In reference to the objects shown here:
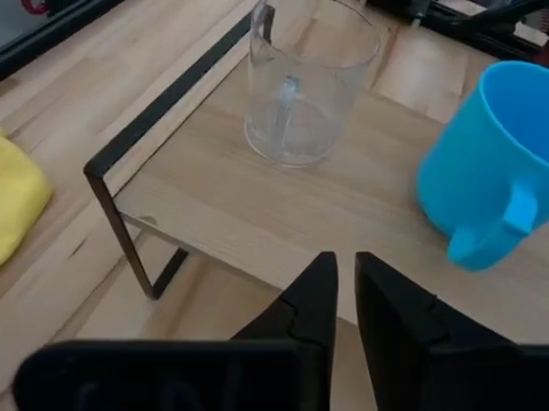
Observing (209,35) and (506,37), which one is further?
(506,37)

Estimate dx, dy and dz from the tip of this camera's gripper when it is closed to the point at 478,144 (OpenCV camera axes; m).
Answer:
(0.089, -0.054, 0.083)

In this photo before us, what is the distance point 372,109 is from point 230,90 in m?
0.118

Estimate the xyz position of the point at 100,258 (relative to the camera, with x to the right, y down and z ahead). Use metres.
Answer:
(-0.162, 0.050, 0.365)

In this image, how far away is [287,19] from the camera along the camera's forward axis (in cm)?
23.4

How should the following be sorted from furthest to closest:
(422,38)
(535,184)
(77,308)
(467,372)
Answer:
(422,38) → (77,308) → (535,184) → (467,372)

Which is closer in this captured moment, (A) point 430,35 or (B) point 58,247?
(B) point 58,247

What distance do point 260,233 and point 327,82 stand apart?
9.8 cm

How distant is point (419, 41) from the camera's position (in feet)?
2.167

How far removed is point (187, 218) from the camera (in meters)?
0.230

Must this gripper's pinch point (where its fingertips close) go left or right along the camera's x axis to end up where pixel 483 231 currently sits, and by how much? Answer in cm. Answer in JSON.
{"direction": "right", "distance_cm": 9.6}

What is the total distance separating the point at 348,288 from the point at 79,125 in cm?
37.5

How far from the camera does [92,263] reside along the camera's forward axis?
0.362 m

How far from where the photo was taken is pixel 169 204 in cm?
23.3

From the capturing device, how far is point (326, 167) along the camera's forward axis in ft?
0.874

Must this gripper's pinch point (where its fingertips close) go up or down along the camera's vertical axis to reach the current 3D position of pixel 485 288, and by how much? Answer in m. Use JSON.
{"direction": "down", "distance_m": 0.035}

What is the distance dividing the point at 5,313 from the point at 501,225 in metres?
0.379

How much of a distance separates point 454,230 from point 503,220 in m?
0.053

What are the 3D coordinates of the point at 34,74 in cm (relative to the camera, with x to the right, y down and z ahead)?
(-28.5, -15.7, 47.4)

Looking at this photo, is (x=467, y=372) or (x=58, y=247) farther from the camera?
(x=58, y=247)

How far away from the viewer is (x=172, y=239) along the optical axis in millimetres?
226

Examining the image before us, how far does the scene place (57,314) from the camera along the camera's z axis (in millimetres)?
334

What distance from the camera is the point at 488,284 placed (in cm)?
23.4

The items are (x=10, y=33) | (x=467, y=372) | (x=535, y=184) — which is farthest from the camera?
(x=10, y=33)

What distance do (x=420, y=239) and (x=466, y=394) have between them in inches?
8.51

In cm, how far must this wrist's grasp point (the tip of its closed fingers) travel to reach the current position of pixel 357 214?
14.6

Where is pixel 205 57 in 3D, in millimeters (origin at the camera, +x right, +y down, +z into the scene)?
(-47, -101, 260)
